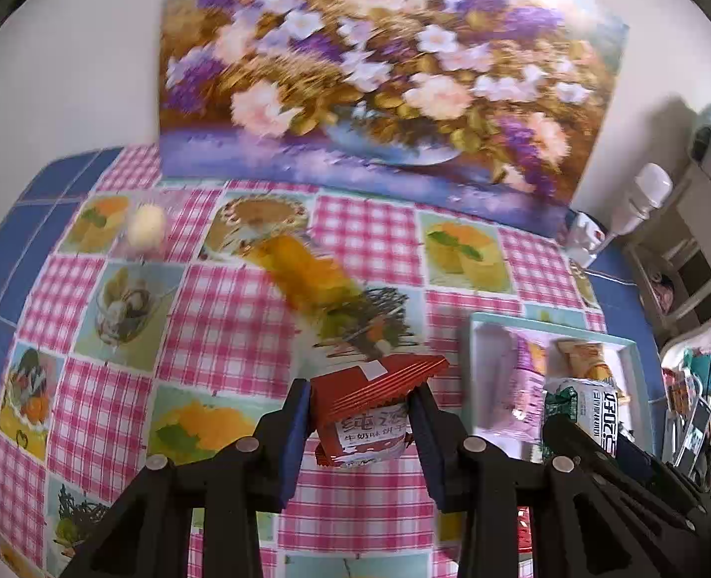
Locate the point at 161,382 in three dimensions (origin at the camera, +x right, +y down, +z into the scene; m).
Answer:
(-0.169, 0.078, 0.216)

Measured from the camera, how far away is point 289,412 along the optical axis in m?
0.090

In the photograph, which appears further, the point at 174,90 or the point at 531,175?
the point at 531,175

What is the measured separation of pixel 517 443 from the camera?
0.228 m

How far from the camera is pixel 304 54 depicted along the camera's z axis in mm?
264

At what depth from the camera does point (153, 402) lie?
20.5cm

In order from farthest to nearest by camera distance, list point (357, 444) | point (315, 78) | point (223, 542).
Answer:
point (315, 78) → point (357, 444) → point (223, 542)

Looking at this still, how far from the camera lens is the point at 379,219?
1.174 feet

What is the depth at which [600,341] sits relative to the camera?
29.4cm

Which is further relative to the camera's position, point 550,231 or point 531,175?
point 550,231

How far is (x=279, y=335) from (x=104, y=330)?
7.49 inches

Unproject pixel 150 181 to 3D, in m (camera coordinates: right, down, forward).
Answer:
(-0.298, -0.162, 0.353)

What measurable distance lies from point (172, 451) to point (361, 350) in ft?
0.616

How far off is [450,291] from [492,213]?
0.160m

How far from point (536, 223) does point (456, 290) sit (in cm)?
20.5

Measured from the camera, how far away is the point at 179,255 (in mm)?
290

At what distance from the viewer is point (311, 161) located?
0.353 m

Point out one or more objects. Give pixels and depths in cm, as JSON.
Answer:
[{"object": "red biscuit packet", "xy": [368, 406], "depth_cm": 10.0}, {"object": "yellow packet", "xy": [308, 274], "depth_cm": 25.5}, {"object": "flower painting", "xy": [383, 83], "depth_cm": 28.8}]
